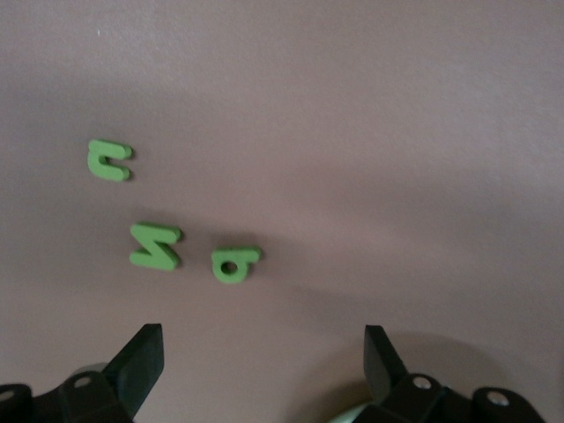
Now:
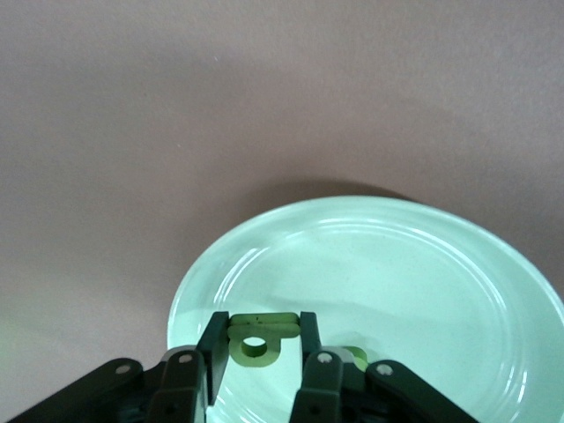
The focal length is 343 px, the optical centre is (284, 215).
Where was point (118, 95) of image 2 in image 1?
[246, 336]
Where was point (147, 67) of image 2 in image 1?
[268, 321]
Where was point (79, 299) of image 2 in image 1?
out of view
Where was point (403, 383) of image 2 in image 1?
on the gripper
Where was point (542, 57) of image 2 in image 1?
[504, 314]
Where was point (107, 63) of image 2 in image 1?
[240, 319]
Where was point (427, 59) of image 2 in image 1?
[443, 315]
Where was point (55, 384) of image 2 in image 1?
out of view
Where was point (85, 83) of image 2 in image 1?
[222, 330]
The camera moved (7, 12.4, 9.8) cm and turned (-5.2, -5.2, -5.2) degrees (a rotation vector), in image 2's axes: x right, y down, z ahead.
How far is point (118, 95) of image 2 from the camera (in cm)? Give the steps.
In image 1: (246, 336)
Lens distortion: small
With the camera's turn undone = (246, 336) rotated by (5.2, 5.2, 5.2) degrees = (269, 299)
Parallax in y = 299 - 95 = 204 px
Pixels from centre = 299 - 215 = 84 px
Depth = (focal length * move down - pixels from centre * move ahead) / parallax = (343 * 12.4 - 84 * 9.8) / 204 = (4253.2 - 823.2) / 204 = 3430 / 204 = 16.8 cm
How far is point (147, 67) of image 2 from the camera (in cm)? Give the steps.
In image 1: (268, 321)
Lens distortion: small
With the camera's turn undone = (268, 321) rotated by (5.2, 5.2, 5.2) degrees = (291, 287)
Parallax in y = 287 - 67 = 220 px
Pixels from centre = 287 - 215 = 72 px
Depth = (focal length * move down - pixels from centre * move ahead) / parallax = (343 * 12.4 - 72 * 9.8) / 220 = (4253.2 - 705.6) / 220 = 3547.6 / 220 = 16.1 cm
